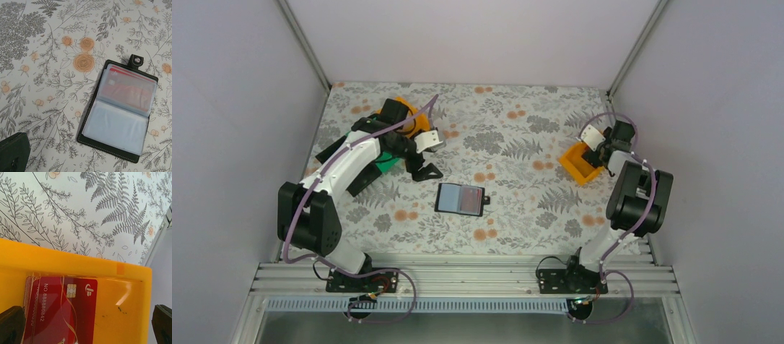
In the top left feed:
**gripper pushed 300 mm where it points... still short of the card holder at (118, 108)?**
No

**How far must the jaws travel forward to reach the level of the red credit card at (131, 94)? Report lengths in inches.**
6.5 in

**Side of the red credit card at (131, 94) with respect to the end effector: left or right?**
Right

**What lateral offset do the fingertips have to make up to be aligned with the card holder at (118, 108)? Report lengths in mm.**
29 mm right

